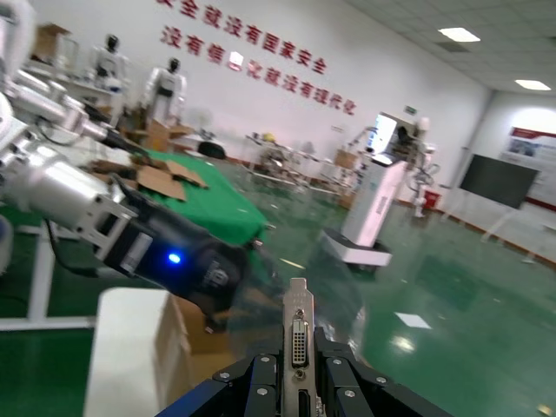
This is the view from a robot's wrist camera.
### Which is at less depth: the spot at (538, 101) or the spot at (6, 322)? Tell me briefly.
The spot at (6, 322).

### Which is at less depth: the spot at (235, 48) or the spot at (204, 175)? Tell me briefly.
The spot at (204, 175).

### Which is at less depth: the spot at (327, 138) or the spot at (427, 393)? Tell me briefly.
The spot at (427, 393).

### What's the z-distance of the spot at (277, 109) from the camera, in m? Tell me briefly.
About 6.35 m.

